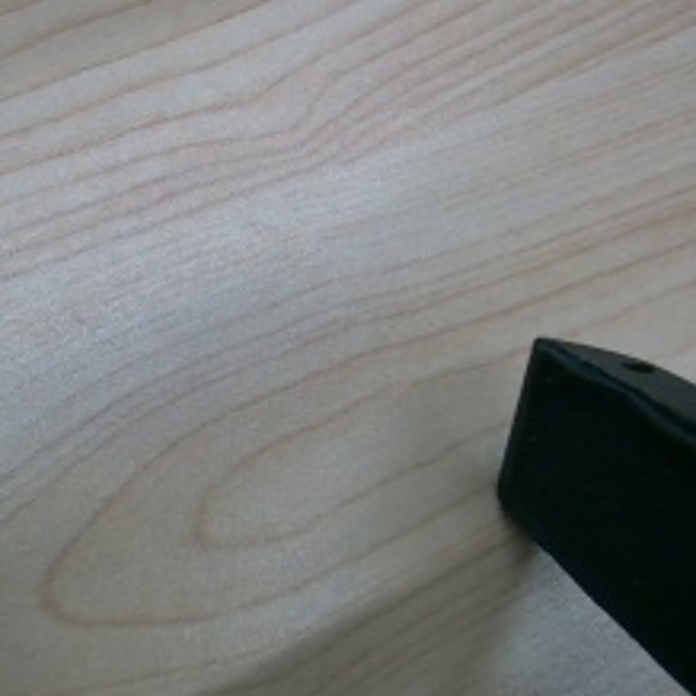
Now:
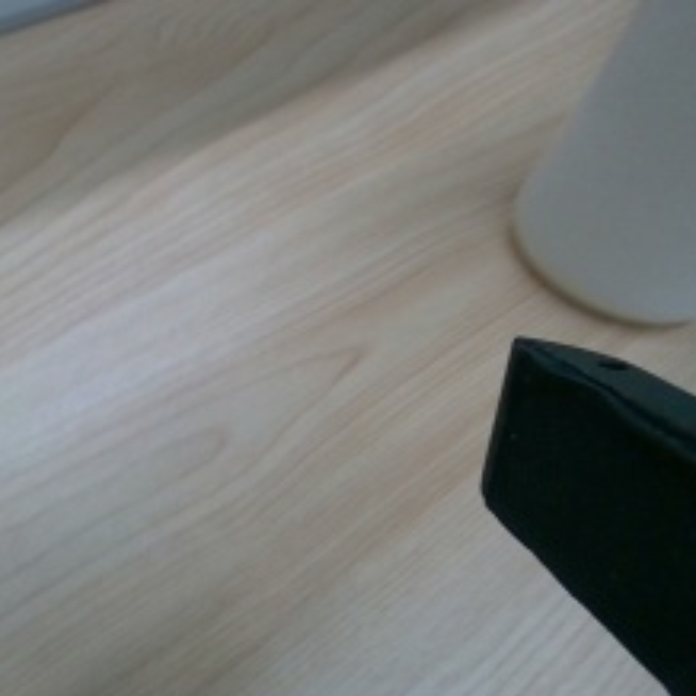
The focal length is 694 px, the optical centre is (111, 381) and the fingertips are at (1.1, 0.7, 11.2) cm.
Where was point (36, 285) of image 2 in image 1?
[472, 21]
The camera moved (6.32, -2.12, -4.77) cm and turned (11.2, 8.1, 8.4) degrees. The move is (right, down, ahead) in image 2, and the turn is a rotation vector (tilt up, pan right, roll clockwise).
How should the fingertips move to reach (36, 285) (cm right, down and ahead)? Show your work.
In image 1: (472, 21)
Lens distortion: small
Corrected for the turn = (472, 21) rotated by (-11.2, -8.1, -8.4) degrees = (294, 158)
Shift in x = 294 − 36 = 258 px
Pixels from centre = 294 − 111 = 183 px
Depth = (focal length × move right − pixels from centre × move ahead) / shift = (694 × 6.32 − 183 × (-4.77)) / 258 = (4386.08 − (-872.91)) / 258 = 5258.99 / 258 = 20.4 cm
Right of the camera = (x − centre x) × depth / focal length = (36 − 111) × 20.4 / 694 = -2.2 cm
Down from the camera = (y − centre y) × depth / focal length = (285 − 381) × 20.4 / 694 = -2.8 cm
Offset = (right, down, depth) − fingertips = (-2.2, -2.8, 20.4) − (1.1, 0.7, 11.2) = (-3.3, -3.5, 9.2) cm
Between the fingers? no
